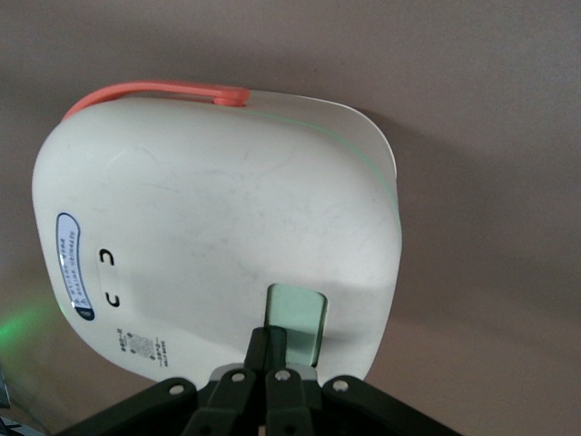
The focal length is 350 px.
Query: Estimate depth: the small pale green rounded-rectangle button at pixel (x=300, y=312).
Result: Approximately 0.148 m.
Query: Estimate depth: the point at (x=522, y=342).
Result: Approximately 0.321 m.
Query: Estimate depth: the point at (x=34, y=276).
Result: Approximately 0.491 m.
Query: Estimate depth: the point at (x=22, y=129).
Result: Approximately 0.392 m.
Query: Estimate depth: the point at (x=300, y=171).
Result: Approximately 0.130 m.
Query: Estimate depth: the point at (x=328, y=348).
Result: Approximately 0.154 m.
